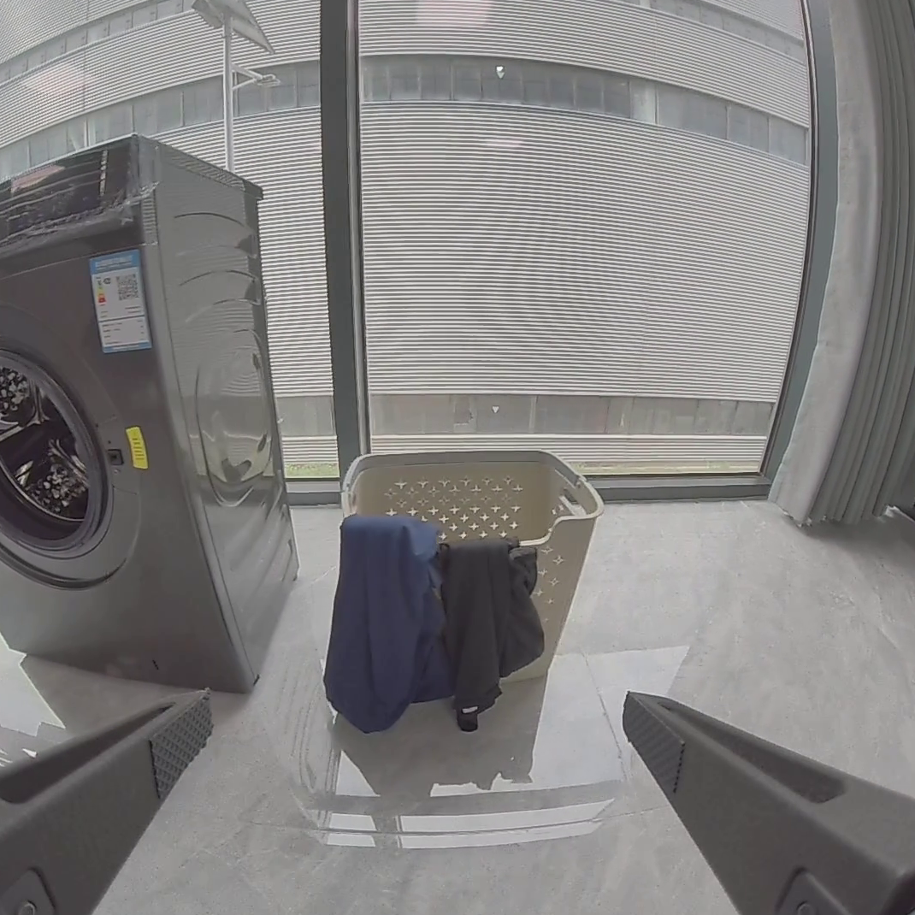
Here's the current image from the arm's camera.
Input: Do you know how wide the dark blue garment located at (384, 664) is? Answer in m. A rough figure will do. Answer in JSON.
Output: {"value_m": 0.16}
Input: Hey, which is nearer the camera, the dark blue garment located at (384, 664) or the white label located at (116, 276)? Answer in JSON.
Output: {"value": "white label"}
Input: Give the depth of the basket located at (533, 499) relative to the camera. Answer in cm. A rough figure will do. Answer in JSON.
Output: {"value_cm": 82}
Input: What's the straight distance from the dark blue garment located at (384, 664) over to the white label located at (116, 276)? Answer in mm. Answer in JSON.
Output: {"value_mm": 589}
